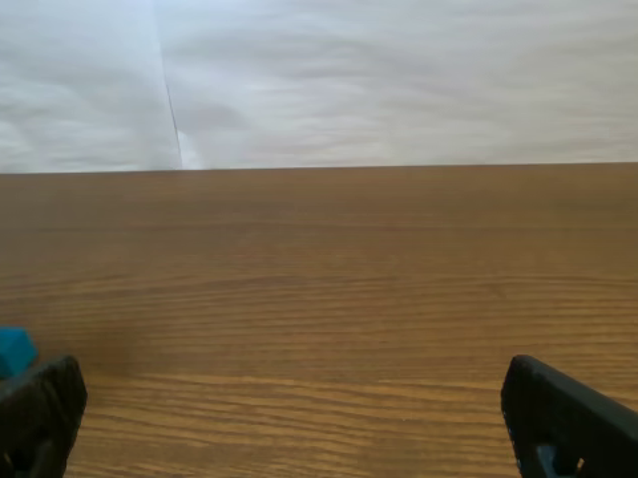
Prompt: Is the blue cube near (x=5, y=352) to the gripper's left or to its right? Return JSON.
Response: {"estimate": "left"}

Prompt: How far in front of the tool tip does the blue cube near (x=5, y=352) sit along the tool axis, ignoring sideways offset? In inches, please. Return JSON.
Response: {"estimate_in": 6.5}

